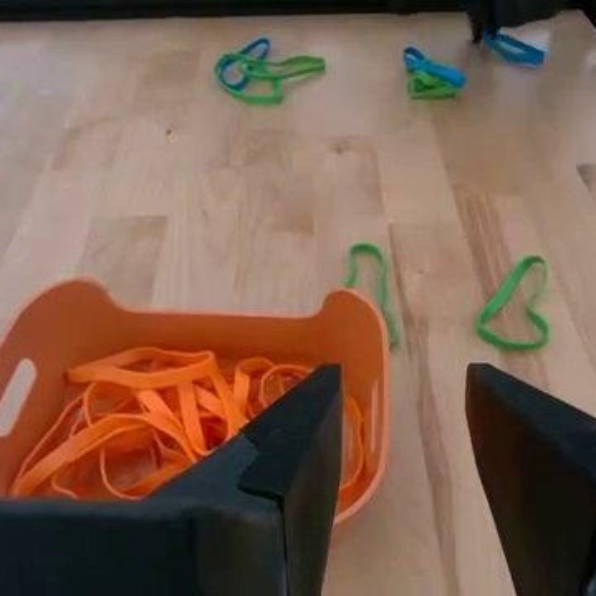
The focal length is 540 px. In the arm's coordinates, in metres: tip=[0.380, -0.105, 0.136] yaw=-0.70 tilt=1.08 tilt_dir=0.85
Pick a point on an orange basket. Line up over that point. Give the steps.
Orange basket: pixel (73, 328)
Spot straight below the gripper: (371, 583)
Offset right in the picture ≈ -0.135 m
Offset up in the picture ≈ 0.092 m
Picture right, in the arm's axes = (cos(yaw), sin(yaw)) = (cos(-0.70), sin(-0.70)) = (0.765, -0.644)
Picture up, in the arm's axes = (-sin(yaw), cos(yaw)) = (0.644, 0.765)
Move = offset right × picture right + offset up × picture up = -0.135 × (0.765, -0.644) + 0.092 × (0.644, 0.765) = (-0.044, 0.157) m
Target = tip + move = (0.380, -0.105) + (-0.044, 0.157) = (0.336, 0.052) m
Distance to move = √((-0.044)² + 0.157²) = 0.163 m
Already lined up (within 0.02 m)? 0.163 ≥ 0.02, so no
